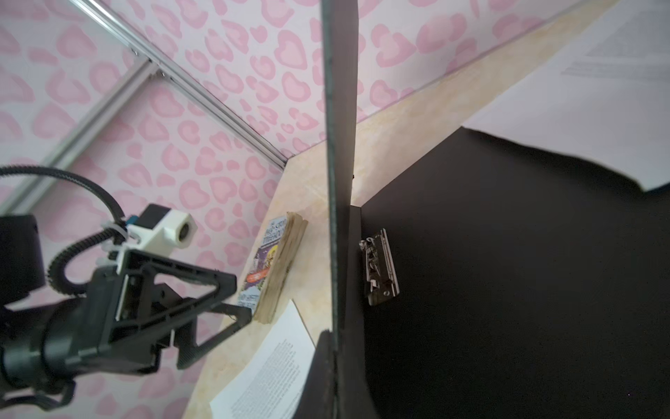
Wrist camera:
Q: From the camera, how far is the spot at pixel (278, 309)? No need to be exact.
A: around 41 cm
Q: Give the 3D distance separating the spot at pixel (125, 18) and the spot at pixel (294, 391). No need to be exact.
A: around 77 cm
Q: What's the z-distance of the spot at pixel (294, 391) from the camera? No need to be exact.
A: around 31 cm
